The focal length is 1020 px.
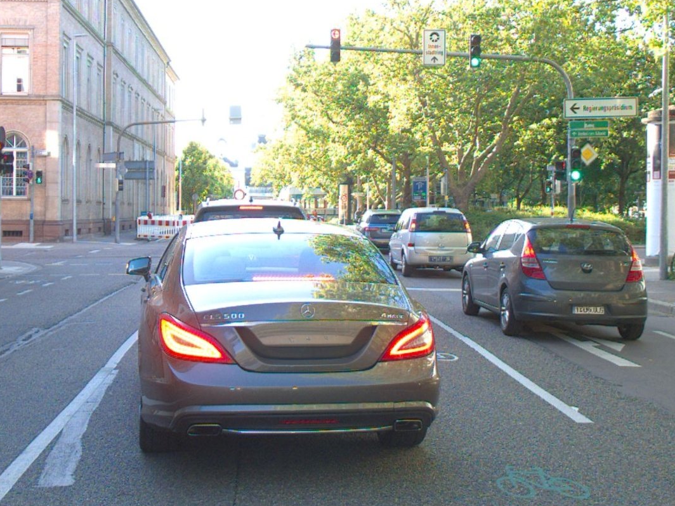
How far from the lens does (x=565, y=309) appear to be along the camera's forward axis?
41.1ft

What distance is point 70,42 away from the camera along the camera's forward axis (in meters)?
45.9

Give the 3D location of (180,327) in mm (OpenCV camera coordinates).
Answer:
(-896, 406, 5830)

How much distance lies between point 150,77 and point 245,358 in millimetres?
71611

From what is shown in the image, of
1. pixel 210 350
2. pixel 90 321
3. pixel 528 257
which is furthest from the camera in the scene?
pixel 90 321

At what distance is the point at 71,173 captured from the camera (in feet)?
152

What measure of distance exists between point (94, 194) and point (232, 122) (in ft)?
32.5

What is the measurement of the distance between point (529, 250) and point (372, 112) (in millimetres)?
53140

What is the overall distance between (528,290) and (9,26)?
36.0 m

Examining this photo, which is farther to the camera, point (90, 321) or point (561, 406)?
point (90, 321)

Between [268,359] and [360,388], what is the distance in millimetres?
530

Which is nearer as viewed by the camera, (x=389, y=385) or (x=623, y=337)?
(x=389, y=385)

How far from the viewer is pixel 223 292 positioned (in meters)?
5.79

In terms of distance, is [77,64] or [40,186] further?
[77,64]

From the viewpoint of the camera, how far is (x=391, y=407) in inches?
226

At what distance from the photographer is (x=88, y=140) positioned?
50.8 m

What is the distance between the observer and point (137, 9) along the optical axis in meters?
63.1

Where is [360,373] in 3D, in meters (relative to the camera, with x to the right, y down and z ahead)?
(0.13, 0.64, 5.80)

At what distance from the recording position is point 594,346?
1227 centimetres

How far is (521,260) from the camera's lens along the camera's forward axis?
513 inches

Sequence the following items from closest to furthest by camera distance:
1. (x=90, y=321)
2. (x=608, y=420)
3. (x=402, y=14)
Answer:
(x=608, y=420), (x=90, y=321), (x=402, y=14)

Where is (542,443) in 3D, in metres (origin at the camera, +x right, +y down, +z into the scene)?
(1.39, 1.24, 7.15)

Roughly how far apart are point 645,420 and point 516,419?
0.98 m
